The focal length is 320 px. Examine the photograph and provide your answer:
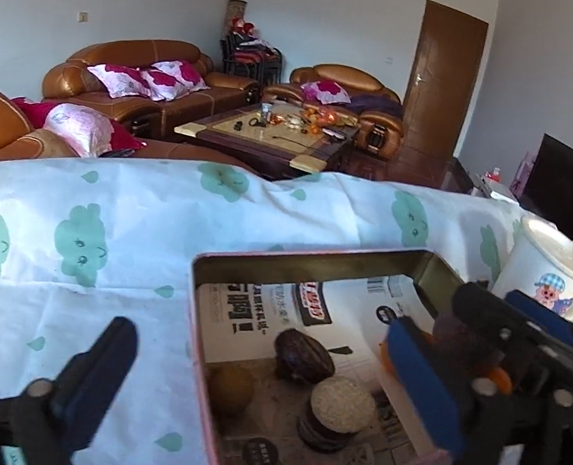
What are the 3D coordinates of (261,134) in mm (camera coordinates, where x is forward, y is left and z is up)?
(1615, 128, 510)

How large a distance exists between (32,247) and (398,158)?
12.484 feet

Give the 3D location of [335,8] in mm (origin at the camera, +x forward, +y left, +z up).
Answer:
(3389, -688, 2883)

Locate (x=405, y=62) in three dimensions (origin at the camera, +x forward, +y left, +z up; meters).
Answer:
(3.515, -1.576, 2.174)

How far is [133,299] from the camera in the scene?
0.201m

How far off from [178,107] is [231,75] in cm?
147.3

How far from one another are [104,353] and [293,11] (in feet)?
14.942

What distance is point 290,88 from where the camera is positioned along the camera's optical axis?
3253 millimetres

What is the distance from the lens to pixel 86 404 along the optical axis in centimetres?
6.2

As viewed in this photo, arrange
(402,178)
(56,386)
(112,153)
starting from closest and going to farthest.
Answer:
(56,386), (112,153), (402,178)

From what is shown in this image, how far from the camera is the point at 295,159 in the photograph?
1413 mm

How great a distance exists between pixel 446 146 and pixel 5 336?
460.7cm

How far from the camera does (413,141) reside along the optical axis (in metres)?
3.983

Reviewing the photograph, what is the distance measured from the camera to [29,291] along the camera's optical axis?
0.175m

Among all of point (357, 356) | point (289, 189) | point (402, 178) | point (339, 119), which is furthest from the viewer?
point (402, 178)

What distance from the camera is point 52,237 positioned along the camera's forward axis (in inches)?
7.62

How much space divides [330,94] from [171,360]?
11.233ft

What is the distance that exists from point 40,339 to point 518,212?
1.758ft

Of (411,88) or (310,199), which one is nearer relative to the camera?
(310,199)

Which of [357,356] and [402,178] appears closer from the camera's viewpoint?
[357,356]

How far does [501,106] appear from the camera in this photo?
2742 millimetres

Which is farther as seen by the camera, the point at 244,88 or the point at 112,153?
the point at 244,88

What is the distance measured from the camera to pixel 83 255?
203 mm
